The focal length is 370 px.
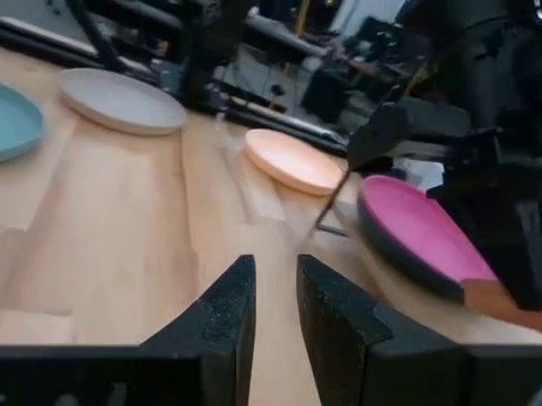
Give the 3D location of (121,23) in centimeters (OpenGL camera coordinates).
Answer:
(-41.9, 50.5, -99.6)

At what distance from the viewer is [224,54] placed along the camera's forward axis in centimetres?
62.5

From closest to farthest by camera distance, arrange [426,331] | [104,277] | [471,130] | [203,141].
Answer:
[426,331]
[471,130]
[104,277]
[203,141]

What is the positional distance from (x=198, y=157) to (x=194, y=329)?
47.1cm

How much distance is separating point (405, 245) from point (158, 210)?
252 millimetres

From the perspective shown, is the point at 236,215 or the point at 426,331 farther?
the point at 236,215

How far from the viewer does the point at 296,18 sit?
134.5cm

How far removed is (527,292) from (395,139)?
4.20 inches

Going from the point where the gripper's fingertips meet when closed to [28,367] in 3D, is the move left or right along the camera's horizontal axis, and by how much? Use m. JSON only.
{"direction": "left", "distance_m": 0.025}

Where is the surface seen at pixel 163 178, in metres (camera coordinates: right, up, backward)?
(-0.128, 0.029, -0.428)

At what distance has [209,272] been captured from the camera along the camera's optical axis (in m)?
0.331

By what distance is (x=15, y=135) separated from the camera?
361 mm

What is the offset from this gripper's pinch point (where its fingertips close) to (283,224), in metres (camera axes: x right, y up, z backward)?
(0.013, -0.008, -0.355)

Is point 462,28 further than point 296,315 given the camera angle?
No

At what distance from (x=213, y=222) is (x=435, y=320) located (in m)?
0.237

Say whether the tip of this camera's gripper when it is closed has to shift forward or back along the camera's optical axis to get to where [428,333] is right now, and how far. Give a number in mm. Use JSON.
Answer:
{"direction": "back", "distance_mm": 46}

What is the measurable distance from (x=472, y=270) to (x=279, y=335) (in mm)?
281

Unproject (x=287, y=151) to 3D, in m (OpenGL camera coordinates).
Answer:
(0.029, 0.095, -0.683)

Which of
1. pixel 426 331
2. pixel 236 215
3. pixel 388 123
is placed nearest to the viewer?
pixel 426 331

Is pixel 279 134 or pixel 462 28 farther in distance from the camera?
pixel 279 134

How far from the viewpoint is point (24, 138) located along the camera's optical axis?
1.181 feet

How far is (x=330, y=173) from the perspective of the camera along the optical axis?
66.8cm

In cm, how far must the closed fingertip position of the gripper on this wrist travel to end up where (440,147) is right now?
13.3

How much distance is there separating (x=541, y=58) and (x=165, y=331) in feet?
0.770

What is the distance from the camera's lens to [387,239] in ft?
1.238

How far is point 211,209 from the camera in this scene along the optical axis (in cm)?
42.0

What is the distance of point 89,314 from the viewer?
0.794 ft
